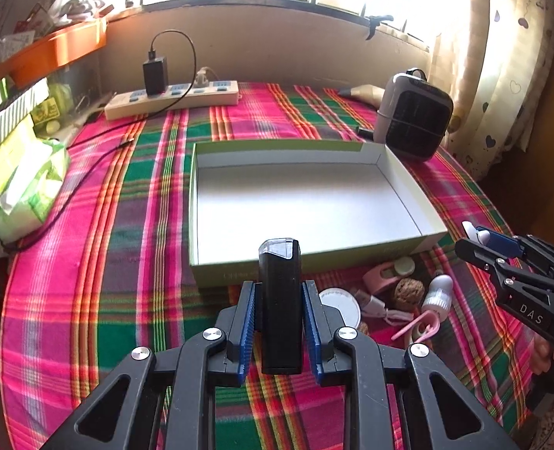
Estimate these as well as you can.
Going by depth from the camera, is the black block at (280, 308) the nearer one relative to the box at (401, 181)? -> Yes.
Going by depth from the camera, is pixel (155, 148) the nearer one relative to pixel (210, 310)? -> No.
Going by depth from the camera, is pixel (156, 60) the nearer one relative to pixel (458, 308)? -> No.
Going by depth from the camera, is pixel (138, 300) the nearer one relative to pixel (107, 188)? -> Yes.
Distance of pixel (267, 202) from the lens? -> ~23 cm.
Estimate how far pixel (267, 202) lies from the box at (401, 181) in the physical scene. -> ~16 cm.
